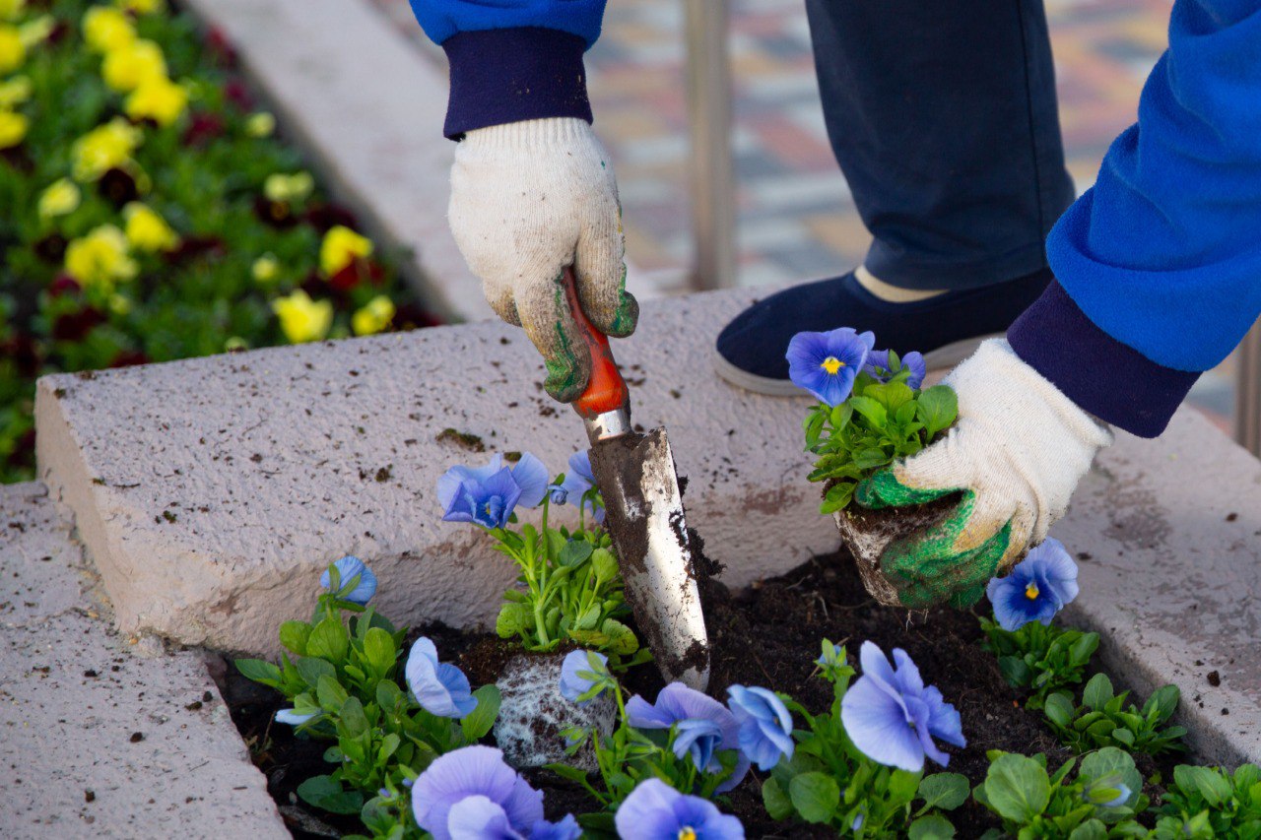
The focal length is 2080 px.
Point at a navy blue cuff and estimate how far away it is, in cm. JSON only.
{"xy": [1095, 366], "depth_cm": 110.9}
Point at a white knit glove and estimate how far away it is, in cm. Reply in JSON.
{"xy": [543, 236], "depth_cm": 117.5}
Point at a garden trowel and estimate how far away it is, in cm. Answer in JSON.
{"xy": [643, 515], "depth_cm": 115.2}
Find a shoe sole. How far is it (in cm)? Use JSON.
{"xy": [791, 389], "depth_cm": 139.7}
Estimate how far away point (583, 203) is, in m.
1.18
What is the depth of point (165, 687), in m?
1.17
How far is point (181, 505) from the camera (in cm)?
124.7
